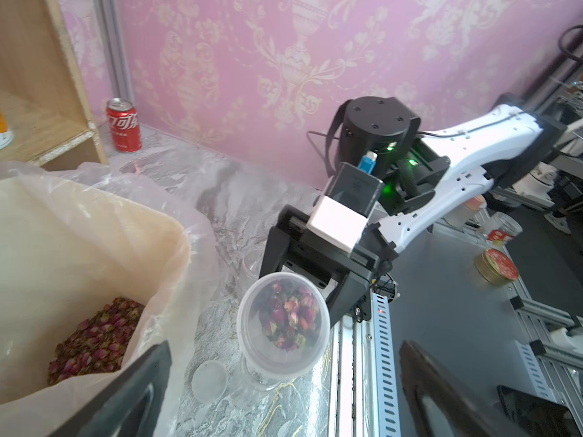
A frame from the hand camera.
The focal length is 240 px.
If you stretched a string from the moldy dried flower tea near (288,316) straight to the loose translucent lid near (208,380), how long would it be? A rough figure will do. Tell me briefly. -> ~0.34 m
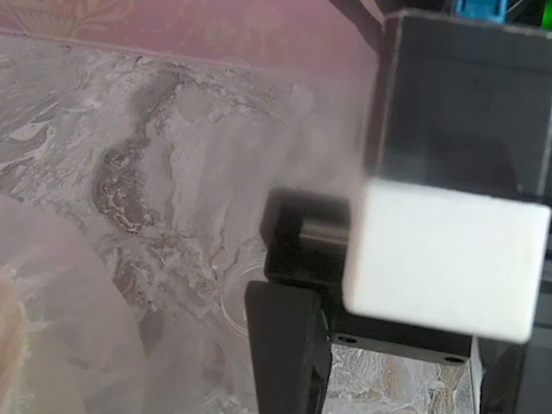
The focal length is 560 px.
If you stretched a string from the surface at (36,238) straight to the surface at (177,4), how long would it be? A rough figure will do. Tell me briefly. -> ~0.58 m
